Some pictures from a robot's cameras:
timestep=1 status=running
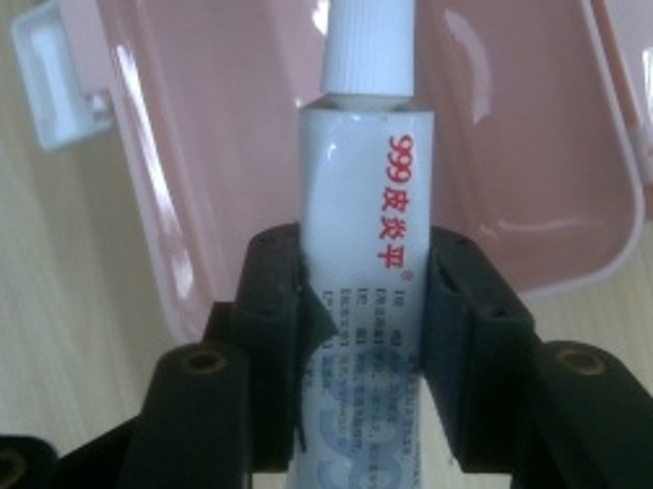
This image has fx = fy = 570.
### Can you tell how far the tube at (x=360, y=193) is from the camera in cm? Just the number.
8.9

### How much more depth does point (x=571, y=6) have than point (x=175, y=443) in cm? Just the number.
14.1

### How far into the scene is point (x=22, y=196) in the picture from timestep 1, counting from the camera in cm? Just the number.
27.9

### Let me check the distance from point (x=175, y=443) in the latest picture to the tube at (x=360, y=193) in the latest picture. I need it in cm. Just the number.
4.8

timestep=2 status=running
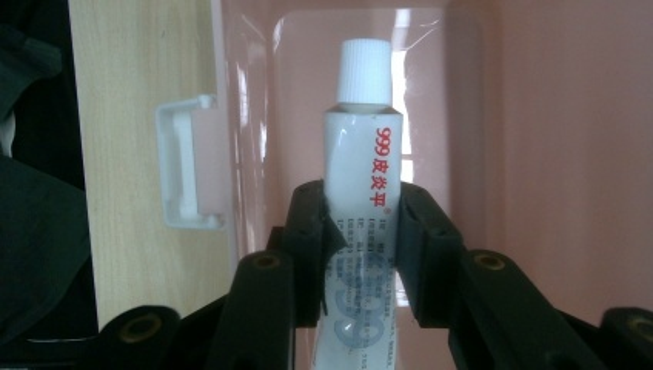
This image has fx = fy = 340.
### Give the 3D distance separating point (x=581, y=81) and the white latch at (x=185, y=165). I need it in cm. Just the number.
17.4

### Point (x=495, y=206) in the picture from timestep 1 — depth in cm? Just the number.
28.7

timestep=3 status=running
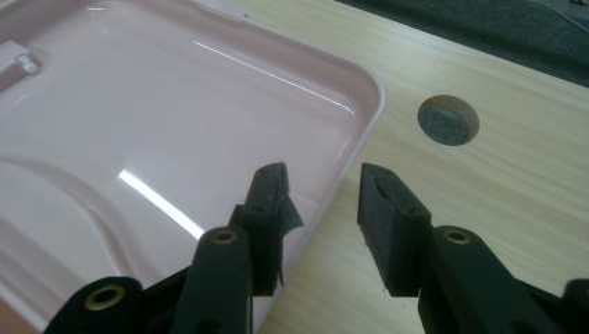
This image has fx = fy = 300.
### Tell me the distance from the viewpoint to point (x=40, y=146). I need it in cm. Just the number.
24.5

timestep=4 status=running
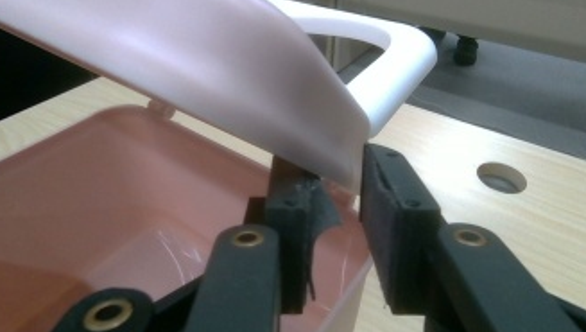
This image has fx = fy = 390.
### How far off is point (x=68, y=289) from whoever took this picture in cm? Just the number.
30.4

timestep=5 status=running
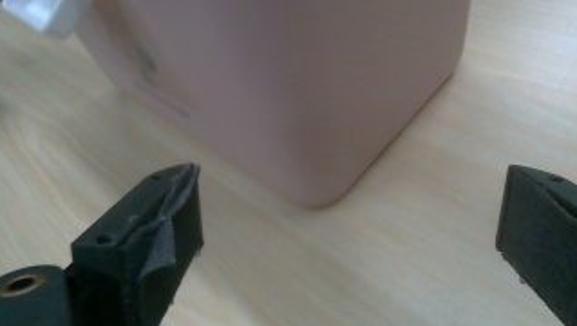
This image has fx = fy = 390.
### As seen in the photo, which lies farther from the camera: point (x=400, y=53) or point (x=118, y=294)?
point (x=400, y=53)

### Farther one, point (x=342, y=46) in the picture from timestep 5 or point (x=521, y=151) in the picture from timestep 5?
point (x=521, y=151) in the picture from timestep 5

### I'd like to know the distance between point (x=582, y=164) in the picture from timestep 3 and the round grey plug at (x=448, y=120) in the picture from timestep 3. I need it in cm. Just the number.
10.2

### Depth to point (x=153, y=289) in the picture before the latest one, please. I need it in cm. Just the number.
30.7

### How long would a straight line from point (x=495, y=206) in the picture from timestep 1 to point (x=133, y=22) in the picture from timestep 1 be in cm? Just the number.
20.7

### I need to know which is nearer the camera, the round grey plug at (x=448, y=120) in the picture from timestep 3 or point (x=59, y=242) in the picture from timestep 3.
point (x=59, y=242) in the picture from timestep 3

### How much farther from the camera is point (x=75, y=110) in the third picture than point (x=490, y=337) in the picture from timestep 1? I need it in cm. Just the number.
18.3

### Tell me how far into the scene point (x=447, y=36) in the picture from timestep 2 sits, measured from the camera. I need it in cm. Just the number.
21.7

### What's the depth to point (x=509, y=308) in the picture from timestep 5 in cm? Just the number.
14.4

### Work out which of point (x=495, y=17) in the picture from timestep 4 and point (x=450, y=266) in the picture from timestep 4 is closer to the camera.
point (x=450, y=266) in the picture from timestep 4

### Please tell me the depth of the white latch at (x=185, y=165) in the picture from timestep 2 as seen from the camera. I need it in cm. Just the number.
11.6

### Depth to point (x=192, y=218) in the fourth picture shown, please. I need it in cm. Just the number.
33.3

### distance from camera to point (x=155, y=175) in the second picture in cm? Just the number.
22.2

